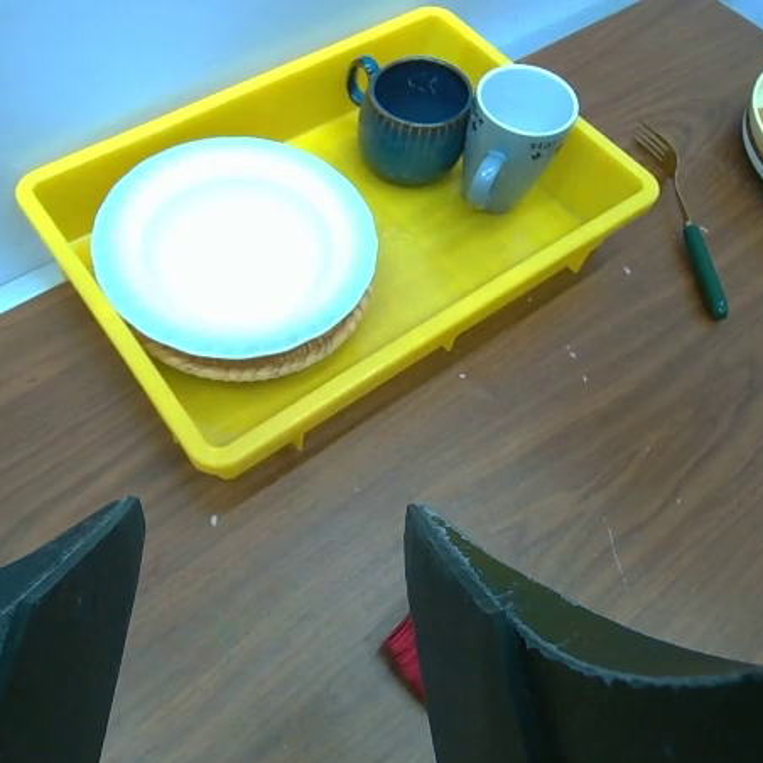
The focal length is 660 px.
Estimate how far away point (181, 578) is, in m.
0.376
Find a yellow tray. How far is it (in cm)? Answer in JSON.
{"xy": [456, 262], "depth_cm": 48.5}
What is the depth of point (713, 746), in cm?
4.4
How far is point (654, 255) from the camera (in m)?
0.504
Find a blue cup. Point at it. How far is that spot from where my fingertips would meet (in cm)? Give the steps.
Where the fingertips would meet: at (271, 519), depth ≈ 14.8 cm
Blue cup: at (416, 105), depth ≈ 49.0 cm
Ahead = object depth - fingertip depth = 49.0 - 14.8 = 34.2 cm
Right of the fingertips ≈ 8.9 cm
Down from the fingertips ≈ -25.3 cm
Distance = √(ahead² + right² + down²) = √(34.2² + 8.9² + (-25.3)²) = 43.5 cm
